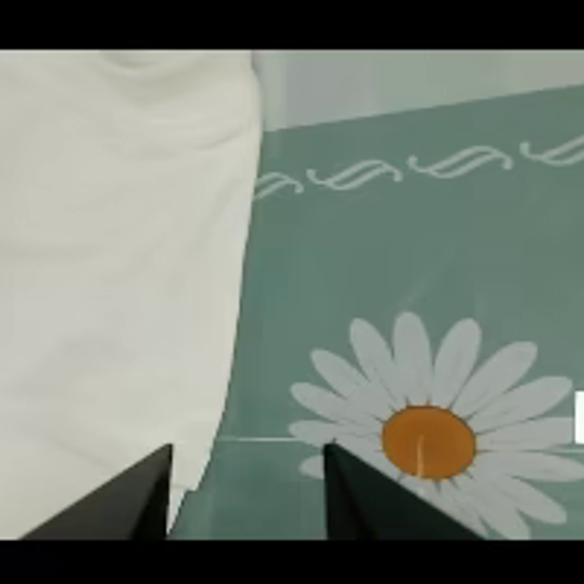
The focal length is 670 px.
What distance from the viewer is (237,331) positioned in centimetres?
29.1

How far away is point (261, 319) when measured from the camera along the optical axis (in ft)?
0.936

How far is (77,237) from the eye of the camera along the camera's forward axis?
292 mm

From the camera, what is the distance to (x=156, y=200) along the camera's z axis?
0.901 feet

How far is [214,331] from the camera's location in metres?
0.294

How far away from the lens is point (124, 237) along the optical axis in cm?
28.6

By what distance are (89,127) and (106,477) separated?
18.5 cm

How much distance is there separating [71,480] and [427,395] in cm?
20.2

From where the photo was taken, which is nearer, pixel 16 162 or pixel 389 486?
pixel 389 486

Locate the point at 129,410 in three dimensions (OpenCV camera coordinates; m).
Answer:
(-0.080, 0.059, 0.325)

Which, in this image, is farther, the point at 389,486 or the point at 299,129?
the point at 299,129

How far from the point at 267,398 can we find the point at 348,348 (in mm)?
47

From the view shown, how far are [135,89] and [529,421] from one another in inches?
7.94

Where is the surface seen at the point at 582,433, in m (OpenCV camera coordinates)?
(0.113, 0.056, 0.269)

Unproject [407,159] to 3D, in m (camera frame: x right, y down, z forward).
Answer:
(0.040, -0.047, 0.243)

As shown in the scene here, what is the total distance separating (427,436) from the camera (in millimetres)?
287

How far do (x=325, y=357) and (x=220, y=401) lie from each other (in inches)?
2.27

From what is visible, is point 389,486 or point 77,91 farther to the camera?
point 77,91

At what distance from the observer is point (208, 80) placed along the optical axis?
24.7cm

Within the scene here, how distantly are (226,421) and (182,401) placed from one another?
0.023 m

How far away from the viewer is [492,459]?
0.932ft
